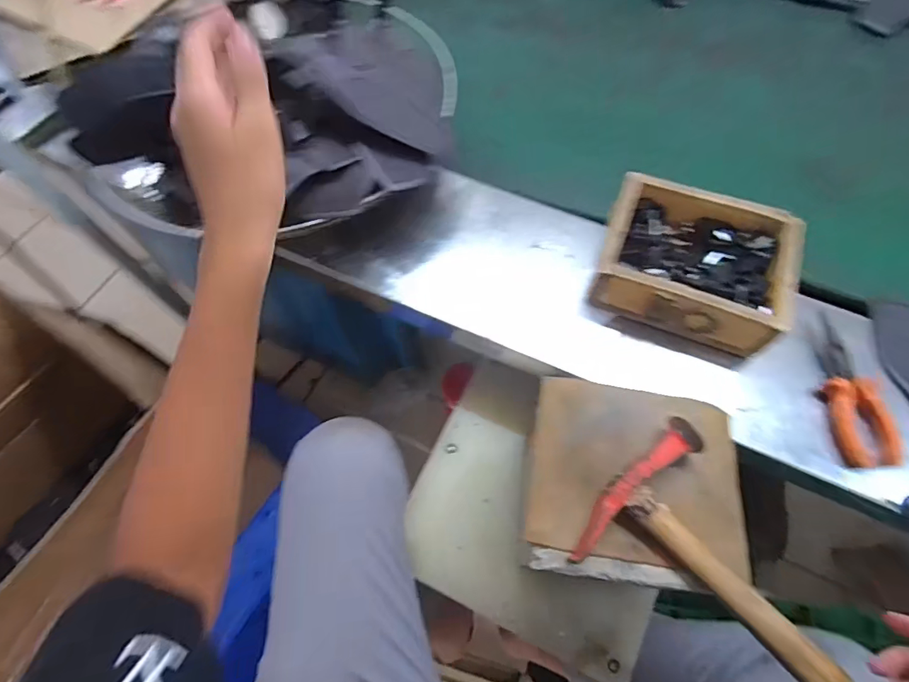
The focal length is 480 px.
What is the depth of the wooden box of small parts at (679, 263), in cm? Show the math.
Opposite edges: (604, 239), (798, 292)
True size ~ 21.3 cm
Apparent size = sqrt((798 - 604)**2 + (292 - 239)**2) = 201 px
Depth = focal length * true size / apparent size = 480 * 21.3 / 201 = 50.9 cm
